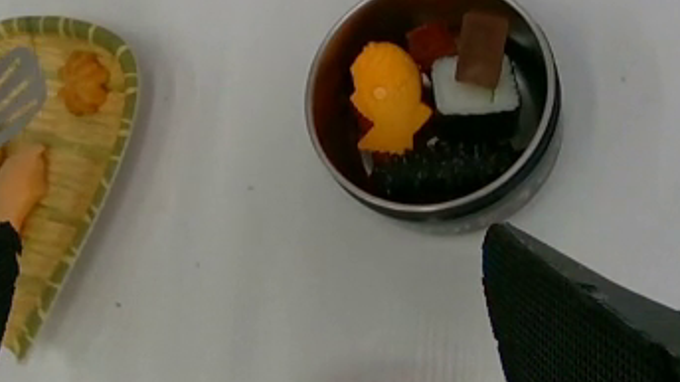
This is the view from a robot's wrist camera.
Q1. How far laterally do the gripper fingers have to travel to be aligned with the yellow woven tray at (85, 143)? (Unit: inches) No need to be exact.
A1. 4 inches to the left

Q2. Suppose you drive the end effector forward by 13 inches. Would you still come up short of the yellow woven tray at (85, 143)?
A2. no

